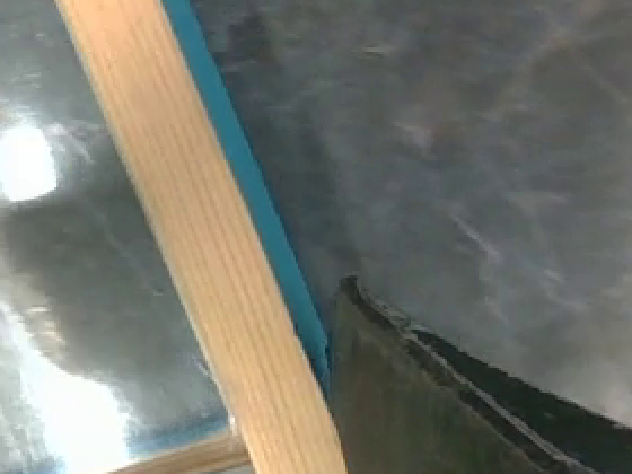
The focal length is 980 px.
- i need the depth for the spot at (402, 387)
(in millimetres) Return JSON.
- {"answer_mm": 118}
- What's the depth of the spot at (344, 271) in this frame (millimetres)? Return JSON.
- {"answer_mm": 168}
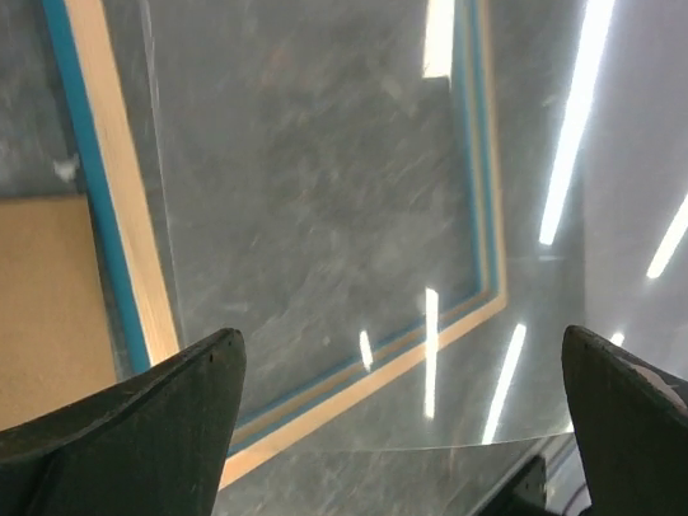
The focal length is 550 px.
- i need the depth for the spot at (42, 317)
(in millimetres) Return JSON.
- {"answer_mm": 244}
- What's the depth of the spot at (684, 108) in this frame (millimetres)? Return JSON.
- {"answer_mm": 613}
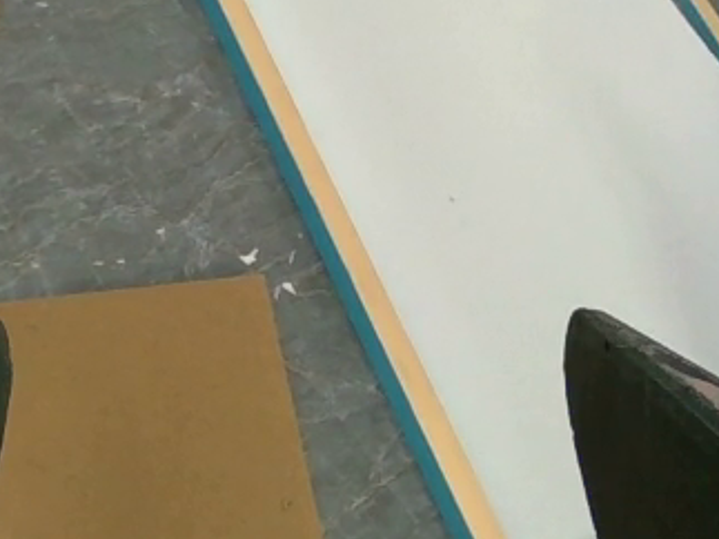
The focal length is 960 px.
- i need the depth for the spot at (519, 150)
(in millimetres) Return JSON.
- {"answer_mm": 574}
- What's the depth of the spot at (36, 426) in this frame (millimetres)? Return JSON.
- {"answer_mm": 419}
